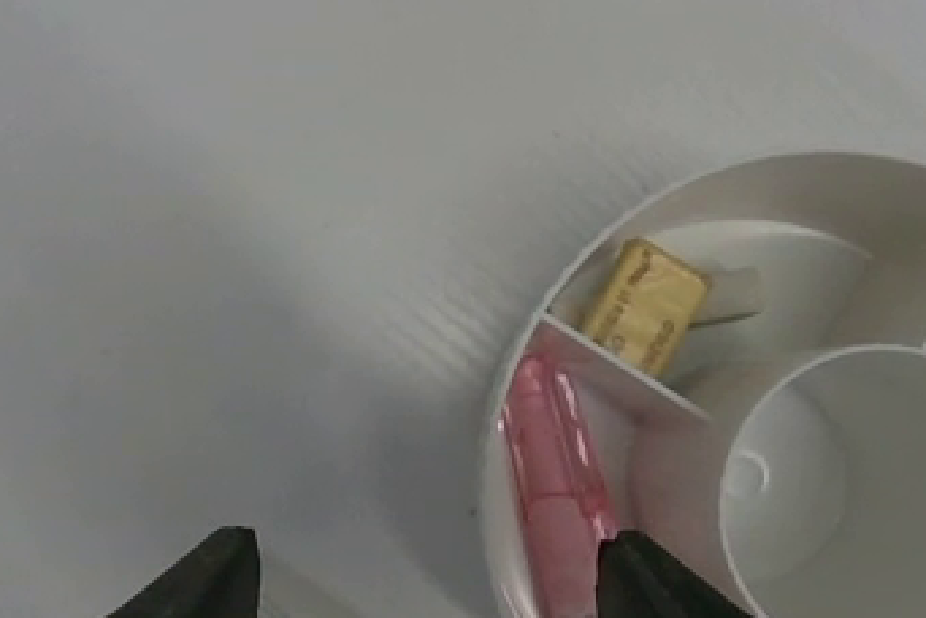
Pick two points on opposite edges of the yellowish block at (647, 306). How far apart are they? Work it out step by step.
True size ~ 2.2 cm
Endpoints: (608, 285), (686, 328)
Apparent size = sqrt((686 - 608)**2 + (328 - 285)**2) = 89 px
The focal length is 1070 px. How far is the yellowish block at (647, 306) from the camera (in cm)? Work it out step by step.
Depth = focal length * true size / apparent size = 1070 * 2.2 / 89 = 26.4 cm
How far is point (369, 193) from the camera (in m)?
0.32
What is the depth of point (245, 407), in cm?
31.3
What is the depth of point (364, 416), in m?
0.31
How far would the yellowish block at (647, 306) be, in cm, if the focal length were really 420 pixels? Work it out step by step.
Depth = focal length * true size / apparent size = 420 * 2.2 / 89 = 10.4 cm
